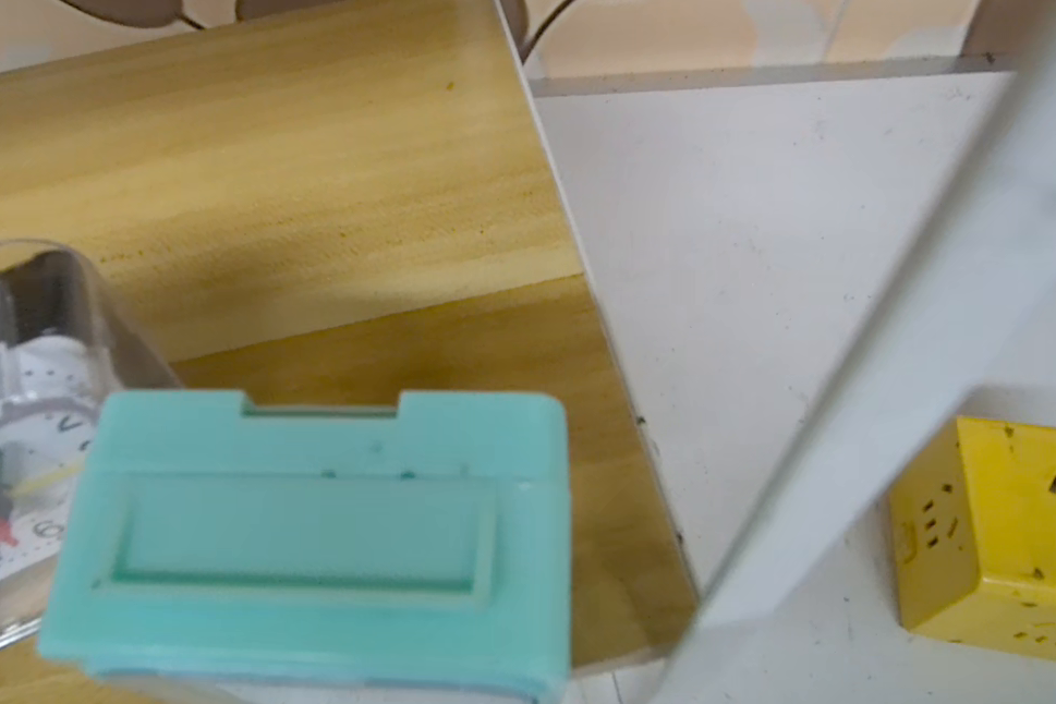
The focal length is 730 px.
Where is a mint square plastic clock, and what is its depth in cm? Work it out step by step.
Pixel: (306, 549)
Opposite edges: (61, 559), (570, 563)
Span in the image = sqrt((570 - 61)^2 + (563 - 559)^2) = 509 px
True span: about 6.0 cm
Distance = focal length * true span / span in the image = 730 * 6.0 / 509 = 8.6 cm
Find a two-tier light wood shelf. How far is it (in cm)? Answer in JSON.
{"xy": [116, 166], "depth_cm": 20.8}
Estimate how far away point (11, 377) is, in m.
0.106
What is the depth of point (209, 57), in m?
0.231
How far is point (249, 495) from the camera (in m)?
0.088
